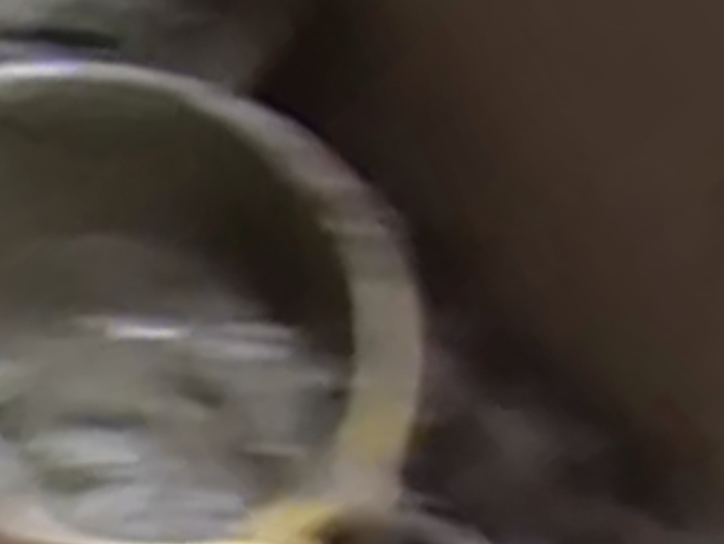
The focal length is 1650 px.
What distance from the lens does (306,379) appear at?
784mm

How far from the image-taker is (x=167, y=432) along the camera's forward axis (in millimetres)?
784

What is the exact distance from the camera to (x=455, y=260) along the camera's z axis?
40.08 inches

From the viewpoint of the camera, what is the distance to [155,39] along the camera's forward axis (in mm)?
948

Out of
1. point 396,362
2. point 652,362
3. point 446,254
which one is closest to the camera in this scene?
point 396,362

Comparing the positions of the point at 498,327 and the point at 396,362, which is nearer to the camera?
the point at 396,362

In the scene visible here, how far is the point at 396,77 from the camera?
1.05 m

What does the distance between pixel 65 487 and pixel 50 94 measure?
18.8 centimetres

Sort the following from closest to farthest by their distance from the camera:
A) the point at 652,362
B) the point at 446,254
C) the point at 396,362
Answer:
the point at 396,362 < the point at 652,362 < the point at 446,254

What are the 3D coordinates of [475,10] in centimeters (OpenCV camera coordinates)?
(6.5, -15.2, 97.4)

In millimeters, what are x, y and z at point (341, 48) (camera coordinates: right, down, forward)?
(-13, -144, 1065)

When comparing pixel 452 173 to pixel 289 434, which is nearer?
pixel 289 434

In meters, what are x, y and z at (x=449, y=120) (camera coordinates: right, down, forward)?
(0.052, -0.090, 0.996)

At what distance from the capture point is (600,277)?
92.5 centimetres

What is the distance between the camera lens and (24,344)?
2.704ft

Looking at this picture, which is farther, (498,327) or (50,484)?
(498,327)

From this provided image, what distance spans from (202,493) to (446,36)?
0.36 meters

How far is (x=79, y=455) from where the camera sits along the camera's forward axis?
2.553 feet

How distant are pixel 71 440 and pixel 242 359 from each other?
9.1 cm

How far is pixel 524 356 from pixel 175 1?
0.30 m

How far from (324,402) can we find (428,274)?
0.853 ft

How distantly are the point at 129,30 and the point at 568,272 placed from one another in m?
0.28

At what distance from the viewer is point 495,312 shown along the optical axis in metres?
1.00
